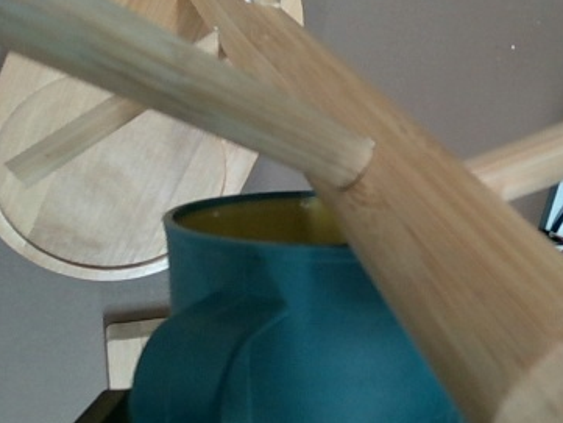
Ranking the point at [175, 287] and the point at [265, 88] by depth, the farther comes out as the point at [175, 287].
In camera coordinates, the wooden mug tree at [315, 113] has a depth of 10 centimeters.
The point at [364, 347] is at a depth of 11 centimeters.
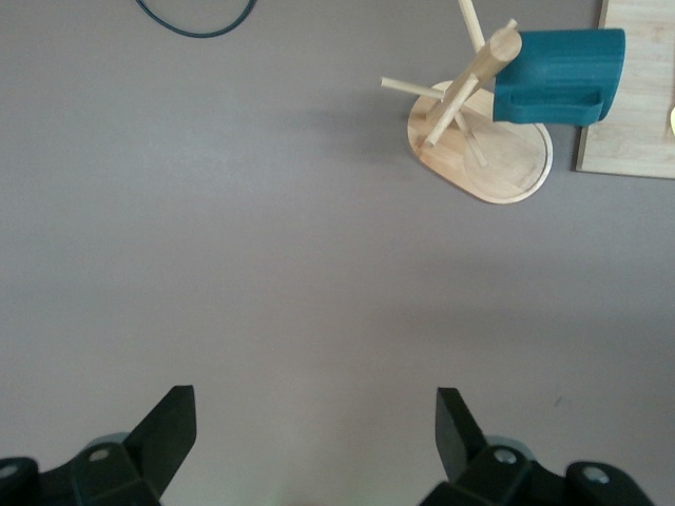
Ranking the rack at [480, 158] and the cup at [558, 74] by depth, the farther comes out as the rack.
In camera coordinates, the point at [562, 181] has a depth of 60 centimeters.
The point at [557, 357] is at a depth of 64 centimeters.
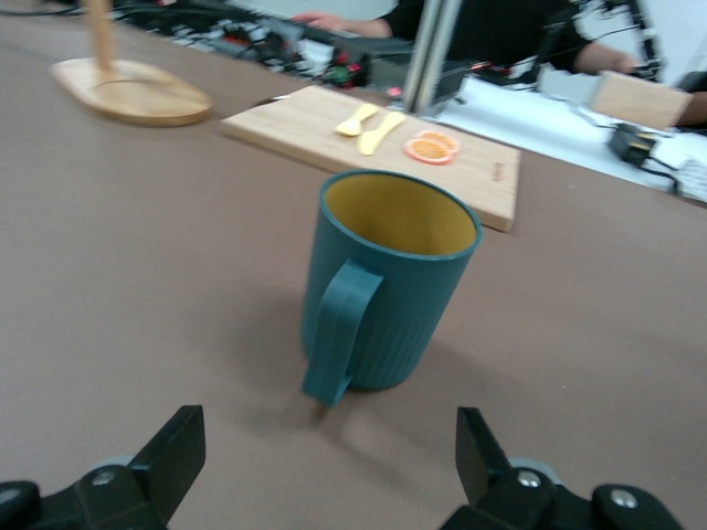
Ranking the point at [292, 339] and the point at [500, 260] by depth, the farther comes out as the point at [500, 260].
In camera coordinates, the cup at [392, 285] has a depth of 19 centimeters.
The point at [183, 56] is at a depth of 72 centimeters.
